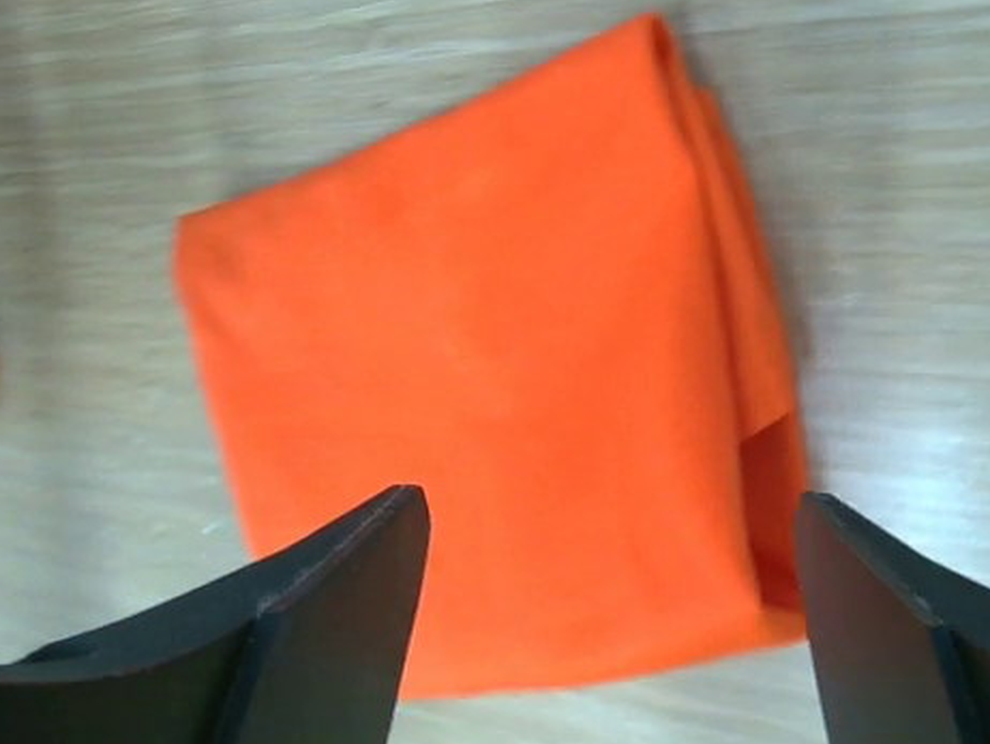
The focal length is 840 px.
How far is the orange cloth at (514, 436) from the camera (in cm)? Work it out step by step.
Actual size ≈ 21.0 cm
Edges: (430, 121), (581, 682)
Size in the image = √((581 - 430)² + (682 - 121)²) = 581 px
Distance = focal length × actual size / size in the image = 840 × 21.0 / 581 = 30.4 cm
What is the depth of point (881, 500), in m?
0.280
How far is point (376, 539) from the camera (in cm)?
11.7
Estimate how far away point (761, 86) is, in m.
0.268
